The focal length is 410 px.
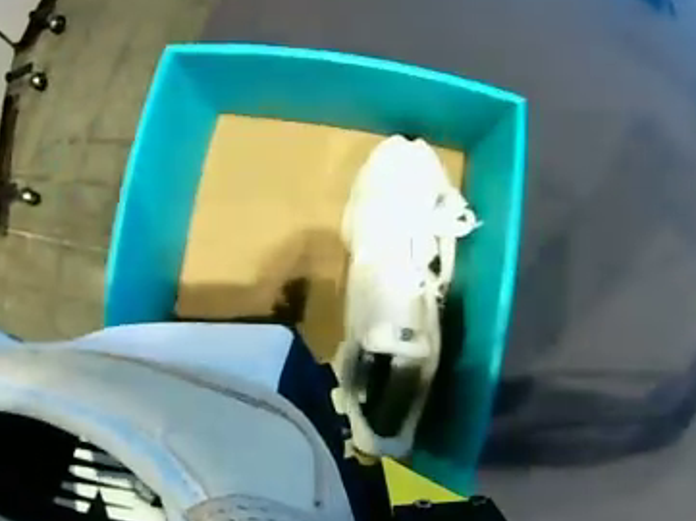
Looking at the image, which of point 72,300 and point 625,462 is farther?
point 72,300

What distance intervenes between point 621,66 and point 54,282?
1604mm

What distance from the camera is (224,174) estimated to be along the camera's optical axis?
1.360ft

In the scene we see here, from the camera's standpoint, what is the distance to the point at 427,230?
13.40 inches

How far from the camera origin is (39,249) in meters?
1.141

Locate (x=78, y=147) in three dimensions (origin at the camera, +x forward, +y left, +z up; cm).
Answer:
(118.1, 94.8, 42.7)

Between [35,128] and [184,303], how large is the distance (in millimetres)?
1428

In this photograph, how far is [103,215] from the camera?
45.70 inches

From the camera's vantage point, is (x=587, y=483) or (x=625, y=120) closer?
(x=587, y=483)

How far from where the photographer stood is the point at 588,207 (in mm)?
441

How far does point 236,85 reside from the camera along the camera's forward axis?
35.0cm

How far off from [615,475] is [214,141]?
66.7 centimetres

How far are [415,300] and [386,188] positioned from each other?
0.102 m

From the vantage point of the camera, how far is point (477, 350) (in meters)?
0.311

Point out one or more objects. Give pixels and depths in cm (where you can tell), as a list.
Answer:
- blue shoebox (147,199): 30.6 cm
- white sneaker (101,489)

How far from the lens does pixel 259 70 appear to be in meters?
0.318

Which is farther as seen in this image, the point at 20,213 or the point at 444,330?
the point at 20,213

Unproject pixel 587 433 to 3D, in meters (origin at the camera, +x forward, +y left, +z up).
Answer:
(0.420, -0.306, -0.211)
